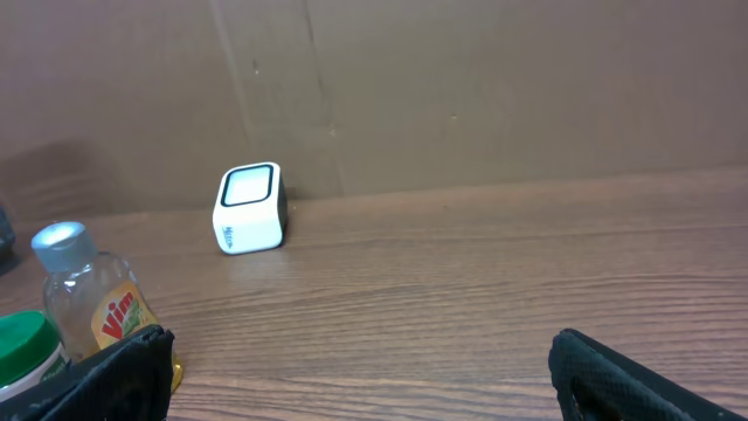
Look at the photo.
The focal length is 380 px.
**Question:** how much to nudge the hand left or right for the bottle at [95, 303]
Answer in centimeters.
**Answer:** Relative to the jaws, the side-to-side position of the bottle at [95, 303] is 19.7cm left.

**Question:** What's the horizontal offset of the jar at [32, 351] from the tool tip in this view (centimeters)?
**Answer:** Taken left-right from the claw, the jar at [32, 351] is located 25.9cm left.

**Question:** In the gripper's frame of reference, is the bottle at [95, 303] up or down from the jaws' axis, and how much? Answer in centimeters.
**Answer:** In the tool frame, the vertical correction needed to align with the bottle at [95, 303] is 10.1cm down.

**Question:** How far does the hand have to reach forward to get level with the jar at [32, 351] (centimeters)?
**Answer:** The approach depth from the fingertips to the jar at [32, 351] is about 14.2cm.

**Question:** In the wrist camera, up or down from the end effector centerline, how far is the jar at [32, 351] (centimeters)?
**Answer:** In the end effector frame, the vertical misalignment between the approach axis and the jar at [32, 351] is 14.6cm down.

